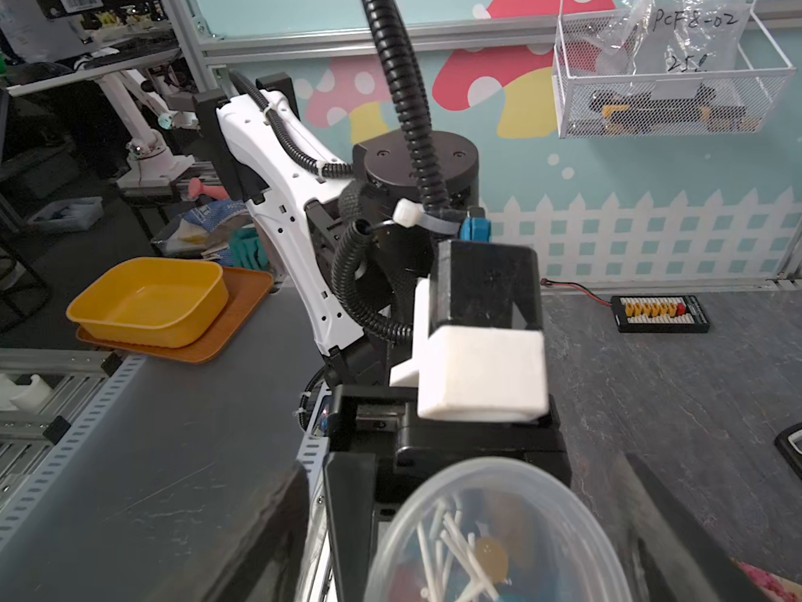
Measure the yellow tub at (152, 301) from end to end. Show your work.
Real span ≈ 26.1 cm
Edges: (78, 296), (223, 307)
Apparent span = √((223 − 78)² + (307 − 296)²) = 145 px
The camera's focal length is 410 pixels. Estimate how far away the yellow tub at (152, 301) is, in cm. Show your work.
Depth = focal length × real span ÷ apparent span = 410 × 26.1 ÷ 145 = 73.8 cm
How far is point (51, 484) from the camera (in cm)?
55.7
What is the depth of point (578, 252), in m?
0.823
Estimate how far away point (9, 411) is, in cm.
64.1
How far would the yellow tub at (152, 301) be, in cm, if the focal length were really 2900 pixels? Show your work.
Depth = focal length × real span ÷ apparent span = 2900 × 26.1 ÷ 145 = 522.0 cm
